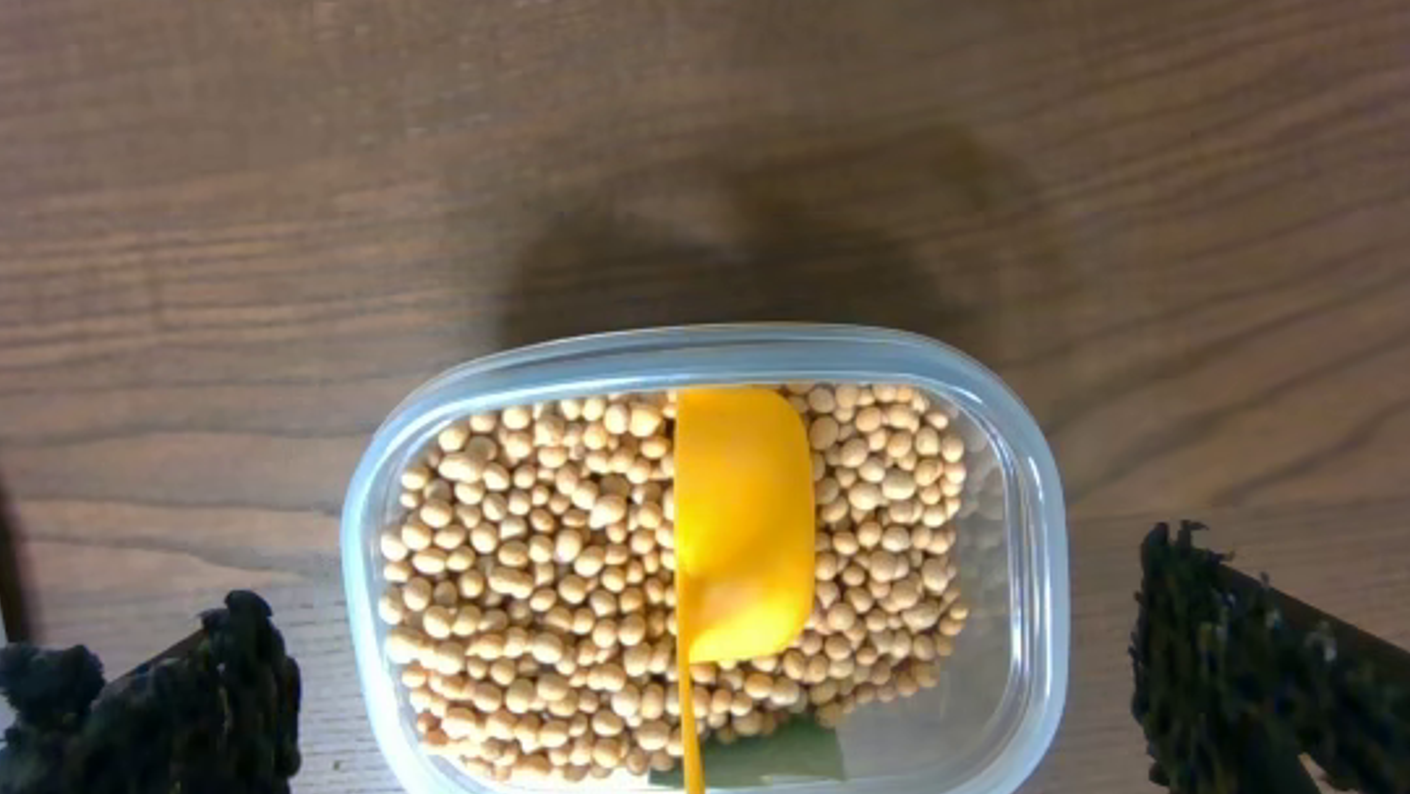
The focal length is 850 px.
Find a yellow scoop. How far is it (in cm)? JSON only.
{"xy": [742, 518], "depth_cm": 19.5}
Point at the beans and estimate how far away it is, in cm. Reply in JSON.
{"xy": [531, 560], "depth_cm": 20.1}
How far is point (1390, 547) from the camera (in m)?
0.256
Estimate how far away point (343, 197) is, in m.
0.252
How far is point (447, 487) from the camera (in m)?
0.196
